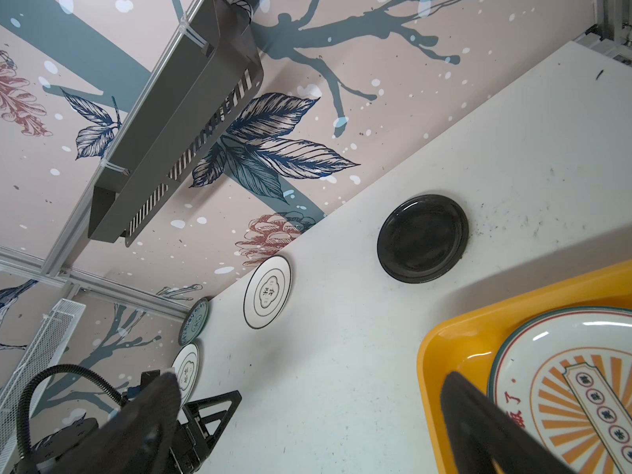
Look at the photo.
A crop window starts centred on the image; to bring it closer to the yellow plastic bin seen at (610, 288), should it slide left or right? right
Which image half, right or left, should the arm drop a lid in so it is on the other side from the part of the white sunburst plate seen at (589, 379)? left
